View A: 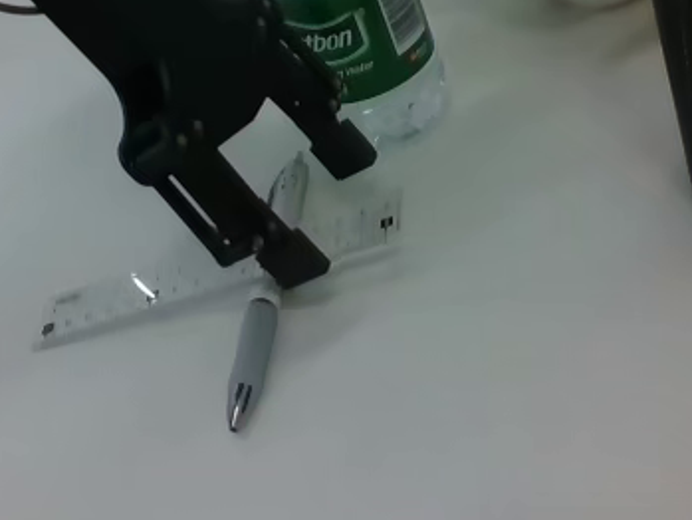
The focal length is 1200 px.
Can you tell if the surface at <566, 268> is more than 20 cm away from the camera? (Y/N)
Y
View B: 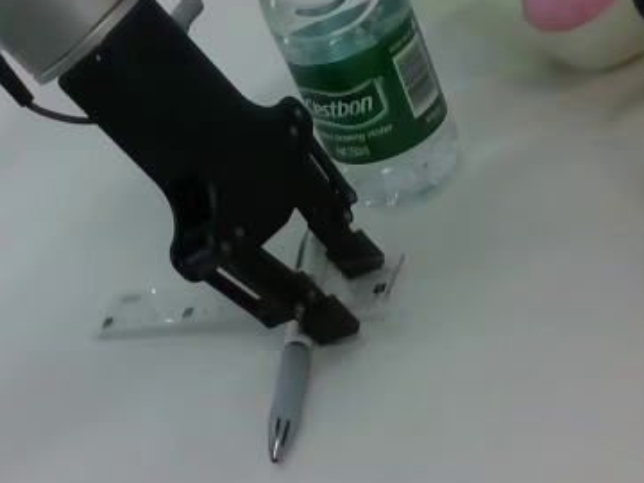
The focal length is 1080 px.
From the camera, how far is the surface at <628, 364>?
around 37.2 cm
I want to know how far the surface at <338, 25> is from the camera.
around 43.8 cm
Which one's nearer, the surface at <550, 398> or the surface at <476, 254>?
the surface at <550, 398>
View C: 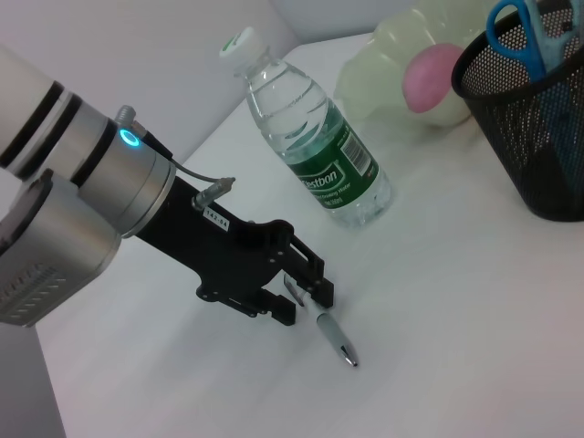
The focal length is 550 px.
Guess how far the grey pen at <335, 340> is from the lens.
around 38.5 cm
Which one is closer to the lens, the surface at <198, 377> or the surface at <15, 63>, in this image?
the surface at <15, 63>
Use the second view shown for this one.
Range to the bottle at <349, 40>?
around 44.0 cm
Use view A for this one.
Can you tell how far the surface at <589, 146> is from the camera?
around 45.3 cm
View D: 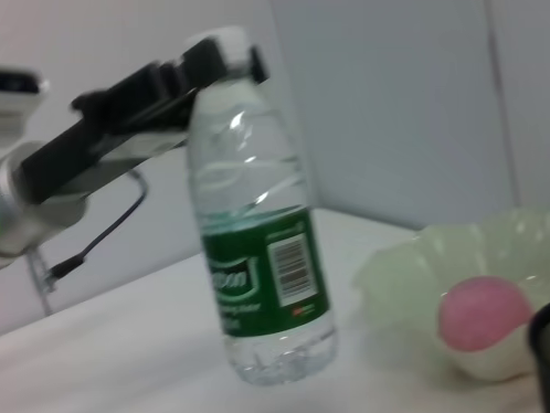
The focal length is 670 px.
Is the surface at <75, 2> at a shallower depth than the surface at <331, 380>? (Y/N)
N
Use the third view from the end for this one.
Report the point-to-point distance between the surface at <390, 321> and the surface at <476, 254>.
around 4.6 cm
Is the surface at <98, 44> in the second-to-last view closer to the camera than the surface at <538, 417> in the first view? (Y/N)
N
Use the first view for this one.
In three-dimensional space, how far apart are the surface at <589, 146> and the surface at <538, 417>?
around 13.0 cm
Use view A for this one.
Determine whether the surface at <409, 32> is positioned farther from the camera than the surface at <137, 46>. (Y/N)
Y
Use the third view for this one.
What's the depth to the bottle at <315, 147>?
around 41.4 cm
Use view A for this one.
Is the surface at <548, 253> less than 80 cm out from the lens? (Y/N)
Y
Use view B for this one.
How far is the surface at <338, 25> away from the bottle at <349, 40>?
around 0.7 cm
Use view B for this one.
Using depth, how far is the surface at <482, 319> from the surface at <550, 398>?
around 5.1 cm
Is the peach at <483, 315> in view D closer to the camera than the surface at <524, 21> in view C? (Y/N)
N
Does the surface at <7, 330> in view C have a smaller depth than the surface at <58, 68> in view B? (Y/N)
N
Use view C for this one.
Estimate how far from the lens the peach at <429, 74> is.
around 45.2 cm
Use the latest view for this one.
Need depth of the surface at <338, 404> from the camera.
around 47.2 cm
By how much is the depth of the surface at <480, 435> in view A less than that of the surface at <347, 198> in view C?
7.3 cm
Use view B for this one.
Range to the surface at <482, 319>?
around 41.6 cm
